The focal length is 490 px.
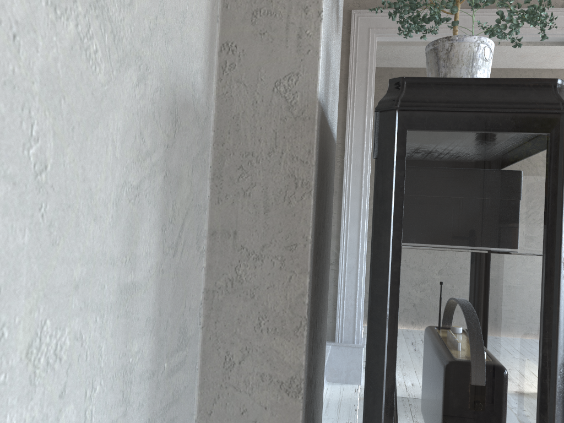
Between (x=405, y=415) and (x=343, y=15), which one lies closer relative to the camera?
(x=405, y=415)

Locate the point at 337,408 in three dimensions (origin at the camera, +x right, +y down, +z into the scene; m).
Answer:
(0.23, 1.32, 3.27)

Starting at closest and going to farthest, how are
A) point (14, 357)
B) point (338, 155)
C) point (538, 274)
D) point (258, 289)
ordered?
point (14, 357) → point (538, 274) → point (258, 289) → point (338, 155)

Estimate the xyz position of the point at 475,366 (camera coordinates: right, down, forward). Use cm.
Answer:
(27, 24, 77)

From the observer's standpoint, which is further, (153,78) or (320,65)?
(320,65)

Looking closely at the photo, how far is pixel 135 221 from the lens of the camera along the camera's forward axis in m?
0.63

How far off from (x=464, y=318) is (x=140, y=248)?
50 centimetres

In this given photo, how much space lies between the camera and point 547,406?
0.75m

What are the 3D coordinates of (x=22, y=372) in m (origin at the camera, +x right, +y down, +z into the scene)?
(-0.25, 0.14, 0.44)

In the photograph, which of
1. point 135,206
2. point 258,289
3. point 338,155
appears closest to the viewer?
point 135,206

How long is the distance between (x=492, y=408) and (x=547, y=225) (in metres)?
0.30

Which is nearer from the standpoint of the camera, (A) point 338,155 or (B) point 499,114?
(B) point 499,114

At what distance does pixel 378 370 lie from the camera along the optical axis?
0.79 meters

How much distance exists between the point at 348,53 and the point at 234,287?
3.41 metres

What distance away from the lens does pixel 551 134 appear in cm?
77

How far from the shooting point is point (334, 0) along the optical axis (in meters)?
1.09

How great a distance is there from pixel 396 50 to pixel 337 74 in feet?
15.5

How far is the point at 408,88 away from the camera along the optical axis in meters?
0.80

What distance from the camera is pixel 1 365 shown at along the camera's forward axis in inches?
16.1

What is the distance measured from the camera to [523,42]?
3.87 meters

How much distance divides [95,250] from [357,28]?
3.76 meters

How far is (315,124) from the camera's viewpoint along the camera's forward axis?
89 centimetres

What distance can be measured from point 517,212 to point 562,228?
0.07 m
